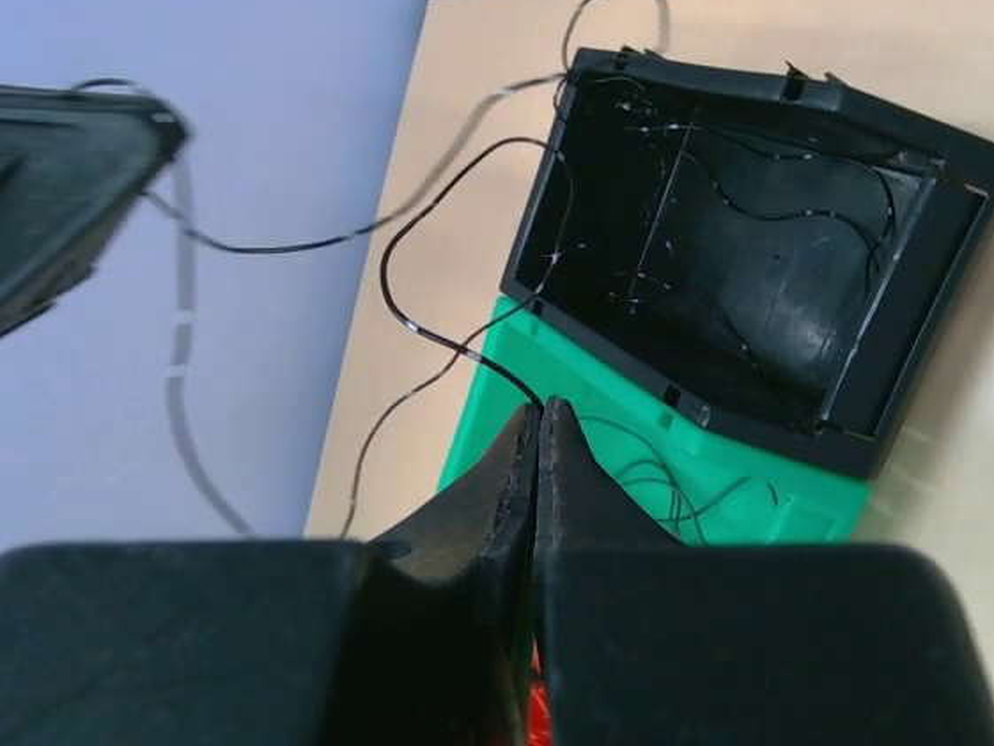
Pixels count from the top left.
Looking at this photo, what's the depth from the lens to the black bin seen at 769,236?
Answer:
roughly 31.8 centimetres
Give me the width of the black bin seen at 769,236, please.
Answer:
roughly 11.8 centimetres
